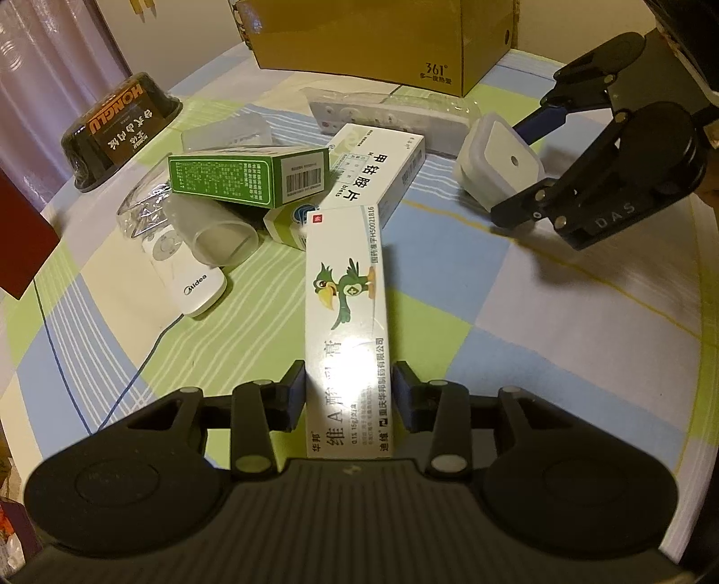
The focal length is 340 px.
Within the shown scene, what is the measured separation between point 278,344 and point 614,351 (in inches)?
8.12

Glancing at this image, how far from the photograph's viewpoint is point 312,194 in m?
0.206

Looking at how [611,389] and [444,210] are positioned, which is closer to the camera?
[611,389]

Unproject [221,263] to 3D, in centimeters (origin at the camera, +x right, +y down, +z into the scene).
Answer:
(-9.0, -1.6, 22.0)

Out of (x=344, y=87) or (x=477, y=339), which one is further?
(x=344, y=87)

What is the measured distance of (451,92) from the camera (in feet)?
1.001

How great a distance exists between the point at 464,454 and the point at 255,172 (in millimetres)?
169

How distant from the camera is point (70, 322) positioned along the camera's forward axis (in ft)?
0.775

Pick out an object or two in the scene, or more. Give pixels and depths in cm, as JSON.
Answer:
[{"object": "green cartoon bird", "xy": [346, 314], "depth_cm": 14.9}, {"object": "white Midea remote control", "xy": [188, 279], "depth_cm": 21.6}]

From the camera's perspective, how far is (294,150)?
188mm

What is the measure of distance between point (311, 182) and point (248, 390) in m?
0.142

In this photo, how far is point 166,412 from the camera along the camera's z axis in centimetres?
8.1

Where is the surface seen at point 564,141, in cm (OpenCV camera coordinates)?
(20.2, -13.8, 24.9)

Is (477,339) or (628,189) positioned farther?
(477,339)

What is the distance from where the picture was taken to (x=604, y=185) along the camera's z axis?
4.28 inches

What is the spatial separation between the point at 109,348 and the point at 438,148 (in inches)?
12.17

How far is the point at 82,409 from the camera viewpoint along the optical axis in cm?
18.9

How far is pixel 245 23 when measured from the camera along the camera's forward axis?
1.184 feet
